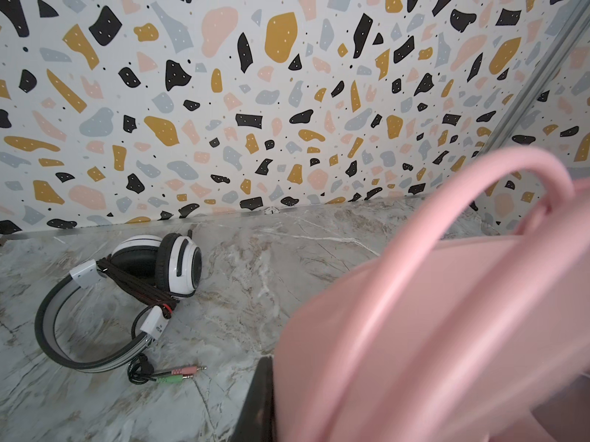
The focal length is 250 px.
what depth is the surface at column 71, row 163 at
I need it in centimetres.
around 43.4 centimetres
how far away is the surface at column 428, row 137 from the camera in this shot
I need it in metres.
around 0.657 metres
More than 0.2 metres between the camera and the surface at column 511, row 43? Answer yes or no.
yes
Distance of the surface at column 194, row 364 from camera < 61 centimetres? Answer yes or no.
yes
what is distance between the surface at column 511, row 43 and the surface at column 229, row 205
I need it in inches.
around 27.2 inches
